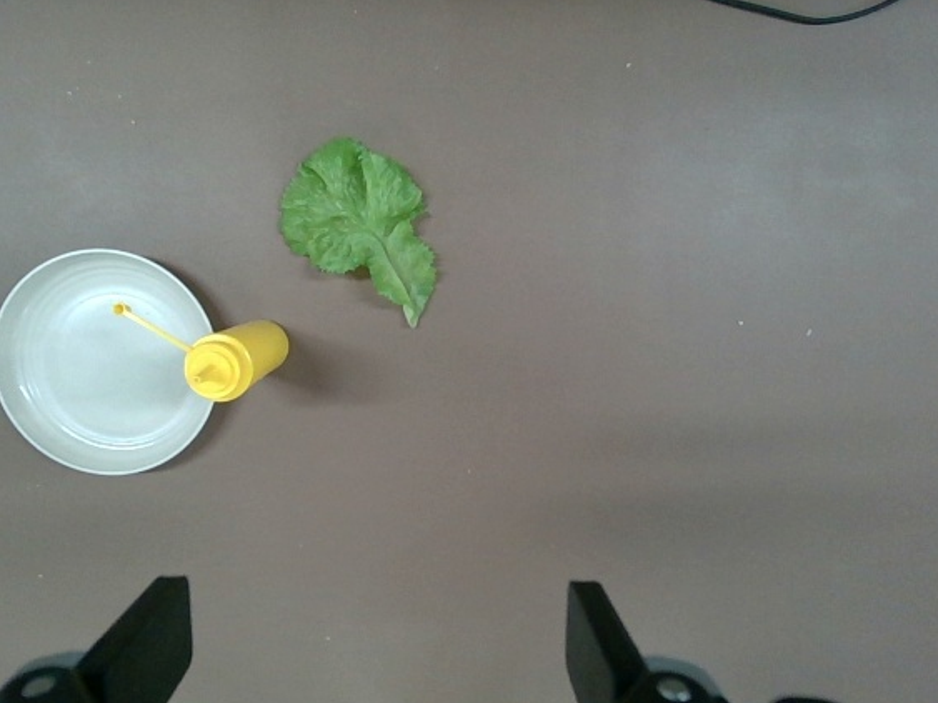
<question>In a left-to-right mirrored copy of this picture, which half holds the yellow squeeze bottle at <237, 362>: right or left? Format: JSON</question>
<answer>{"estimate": "right"}</answer>
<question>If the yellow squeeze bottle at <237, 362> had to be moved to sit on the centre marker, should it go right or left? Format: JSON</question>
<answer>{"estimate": "right"}</answer>
